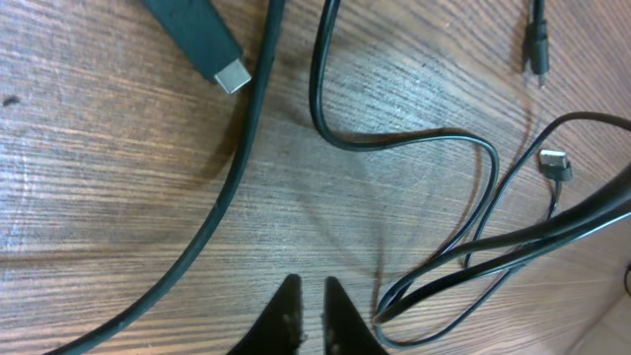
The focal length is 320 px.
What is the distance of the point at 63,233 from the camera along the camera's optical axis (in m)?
0.088

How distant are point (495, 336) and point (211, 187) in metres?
0.402

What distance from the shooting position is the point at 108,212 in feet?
0.296

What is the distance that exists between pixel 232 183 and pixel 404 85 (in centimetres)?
7.1

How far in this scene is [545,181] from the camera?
0.215 metres

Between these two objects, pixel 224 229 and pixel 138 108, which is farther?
pixel 224 229

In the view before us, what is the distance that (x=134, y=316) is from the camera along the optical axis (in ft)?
0.363

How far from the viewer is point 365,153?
0.124 meters

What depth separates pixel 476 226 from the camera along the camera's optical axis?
200 mm

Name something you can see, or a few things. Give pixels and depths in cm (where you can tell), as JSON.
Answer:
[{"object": "USB plug", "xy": [232, 76], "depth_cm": 8.1}, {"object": "thick cable", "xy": [237, 169]}]

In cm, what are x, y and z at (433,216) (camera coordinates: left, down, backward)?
(-6.3, 2.0, -17.1)

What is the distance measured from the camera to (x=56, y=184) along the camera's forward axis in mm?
81

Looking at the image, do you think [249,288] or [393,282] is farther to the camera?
[393,282]

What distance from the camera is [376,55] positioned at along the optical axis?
0.105m

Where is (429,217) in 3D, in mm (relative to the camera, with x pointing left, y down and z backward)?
(-60, 21, -170)

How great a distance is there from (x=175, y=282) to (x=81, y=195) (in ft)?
0.146

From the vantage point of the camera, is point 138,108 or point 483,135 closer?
point 138,108

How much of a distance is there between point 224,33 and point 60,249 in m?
0.076
